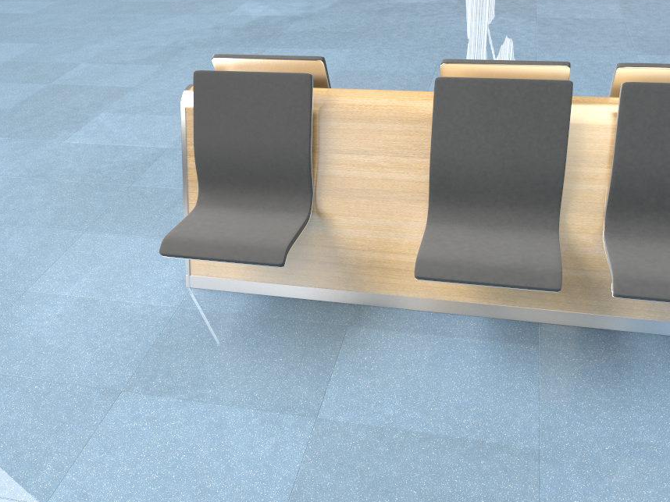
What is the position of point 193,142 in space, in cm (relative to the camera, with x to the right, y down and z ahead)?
(-59, -45, 290)

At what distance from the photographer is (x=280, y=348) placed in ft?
8.83

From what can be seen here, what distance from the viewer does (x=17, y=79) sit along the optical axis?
557 centimetres

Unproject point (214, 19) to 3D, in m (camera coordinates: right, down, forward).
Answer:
(-1.18, -2.26, 6.73)

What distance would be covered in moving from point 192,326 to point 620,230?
5.58 feet

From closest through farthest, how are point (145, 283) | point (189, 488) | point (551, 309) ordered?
1. point (189, 488)
2. point (551, 309)
3. point (145, 283)

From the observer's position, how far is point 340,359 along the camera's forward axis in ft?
8.60

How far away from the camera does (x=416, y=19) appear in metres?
6.33

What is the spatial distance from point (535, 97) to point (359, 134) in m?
0.68

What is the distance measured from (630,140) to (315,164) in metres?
1.18

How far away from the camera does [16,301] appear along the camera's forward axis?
3056mm

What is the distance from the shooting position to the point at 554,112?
246 cm

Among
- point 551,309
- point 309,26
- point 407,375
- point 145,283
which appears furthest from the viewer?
point 309,26

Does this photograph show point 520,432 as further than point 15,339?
No

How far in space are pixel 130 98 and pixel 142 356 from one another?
2.89 m

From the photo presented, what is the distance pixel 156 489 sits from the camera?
2.18m

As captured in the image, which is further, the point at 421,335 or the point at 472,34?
the point at 472,34

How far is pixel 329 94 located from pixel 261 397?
121cm

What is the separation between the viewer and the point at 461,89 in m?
2.52

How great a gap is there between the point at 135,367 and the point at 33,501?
2.01ft

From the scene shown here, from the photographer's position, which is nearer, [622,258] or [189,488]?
[189,488]

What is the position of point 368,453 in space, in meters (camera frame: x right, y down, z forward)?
(0.11, 0.65, 2.25)

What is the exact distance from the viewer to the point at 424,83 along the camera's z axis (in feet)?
16.2
